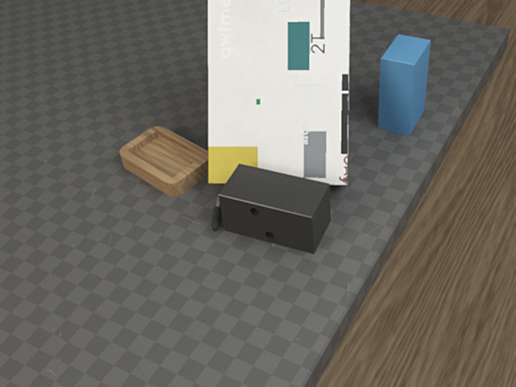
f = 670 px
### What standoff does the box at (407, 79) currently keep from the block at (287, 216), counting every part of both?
about 5.5 in

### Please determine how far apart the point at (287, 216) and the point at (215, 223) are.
about 3.1 in

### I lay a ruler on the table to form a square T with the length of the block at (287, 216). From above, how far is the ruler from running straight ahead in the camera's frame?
about 24°

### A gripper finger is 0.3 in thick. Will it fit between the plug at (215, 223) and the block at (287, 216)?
no

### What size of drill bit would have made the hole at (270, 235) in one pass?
about 0.4 in

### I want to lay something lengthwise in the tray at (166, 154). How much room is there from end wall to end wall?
about 2.7 in

